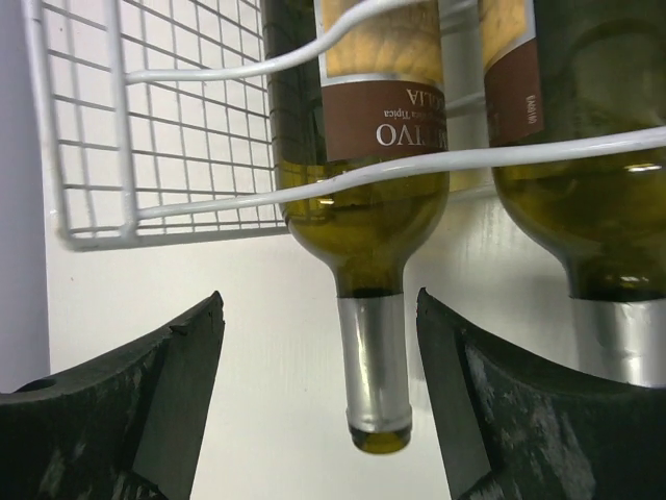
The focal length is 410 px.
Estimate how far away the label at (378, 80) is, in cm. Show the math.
Physical size ≈ 4.4 cm
Edges: (321, 84), (442, 77)
Apparent size = √((442 - 321)² + (84 - 77)²) = 121 px
Depth = focal length · physical size / apparent size = 410 · 4.4 / 121 = 14.9 cm
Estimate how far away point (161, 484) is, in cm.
9.6
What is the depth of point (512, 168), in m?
0.133
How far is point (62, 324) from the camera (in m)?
0.394
